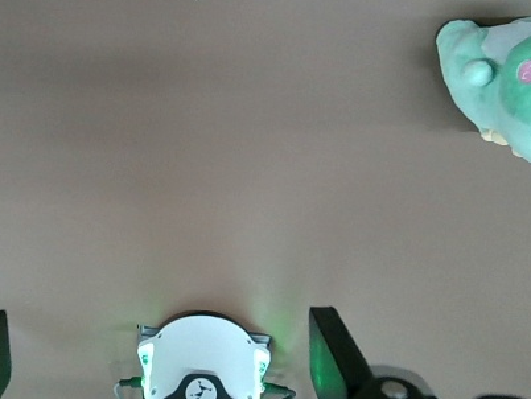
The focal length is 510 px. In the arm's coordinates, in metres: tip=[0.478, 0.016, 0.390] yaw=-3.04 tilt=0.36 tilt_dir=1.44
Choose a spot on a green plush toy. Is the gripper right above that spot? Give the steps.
Green plush toy: pixel (529, 79)
Spot straight below the gripper: (211, 16)
Offset right in the picture ≈ 0.242 m
Offset up in the picture ≈ -0.010 m
Picture right, in the arm's axes = (cos(yaw), sin(yaw)) = (cos(-3.04), sin(-3.04)) = (-0.995, -0.101)
Picture up, in the arm's axes = (-sin(yaw), cos(yaw)) = (0.101, -0.995)
Move = offset right × picture right + offset up × picture up = 0.242 × (-0.995, -0.101) + (-0.010) × (0.101, -0.995) = (-0.242, -0.014) m
Target = tip + move = (0.478, 0.016) + (-0.242, -0.014) = (0.236, 0.002) m
Distance to move = √((-0.242)² + (-0.014)²) = 0.242 m
Lined up (within 0.02 m)? 0.242 ≥ 0.02, so no
